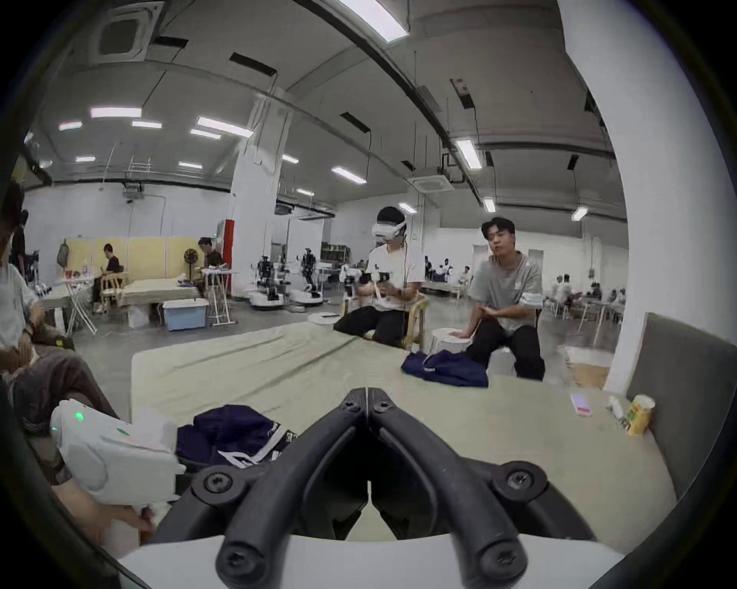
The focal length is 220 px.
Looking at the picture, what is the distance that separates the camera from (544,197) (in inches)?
239.22

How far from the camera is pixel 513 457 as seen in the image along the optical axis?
0.348m

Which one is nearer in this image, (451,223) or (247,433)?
(247,433)

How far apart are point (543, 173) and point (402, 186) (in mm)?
6237

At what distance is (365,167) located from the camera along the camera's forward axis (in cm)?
800.5

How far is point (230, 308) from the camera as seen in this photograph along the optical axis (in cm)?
343.9

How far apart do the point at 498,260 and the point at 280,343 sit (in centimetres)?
137.3

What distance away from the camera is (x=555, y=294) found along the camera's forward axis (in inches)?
196.06

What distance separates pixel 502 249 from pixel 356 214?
1034.9cm

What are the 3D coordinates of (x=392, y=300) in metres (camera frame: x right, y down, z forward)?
(0.161, 0.035, 1.433)

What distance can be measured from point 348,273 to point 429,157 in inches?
308.42

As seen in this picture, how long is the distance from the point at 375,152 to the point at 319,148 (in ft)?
6.797

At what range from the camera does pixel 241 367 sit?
723mm

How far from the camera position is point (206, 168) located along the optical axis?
6003 millimetres

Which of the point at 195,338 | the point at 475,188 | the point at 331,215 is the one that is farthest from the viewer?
the point at 331,215

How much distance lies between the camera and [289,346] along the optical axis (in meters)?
1.005

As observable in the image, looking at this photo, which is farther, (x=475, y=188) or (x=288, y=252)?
(x=475, y=188)

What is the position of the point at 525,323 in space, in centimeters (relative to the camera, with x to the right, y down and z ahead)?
(99.4, 17.7, 114.5)

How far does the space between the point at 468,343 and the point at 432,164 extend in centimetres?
834.3

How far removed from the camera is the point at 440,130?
3.190 m

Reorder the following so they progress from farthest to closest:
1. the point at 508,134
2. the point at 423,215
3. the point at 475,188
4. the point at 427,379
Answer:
the point at 423,215 > the point at 475,188 > the point at 508,134 > the point at 427,379

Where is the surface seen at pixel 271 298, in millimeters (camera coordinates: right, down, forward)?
(-1695, 66, 3567)
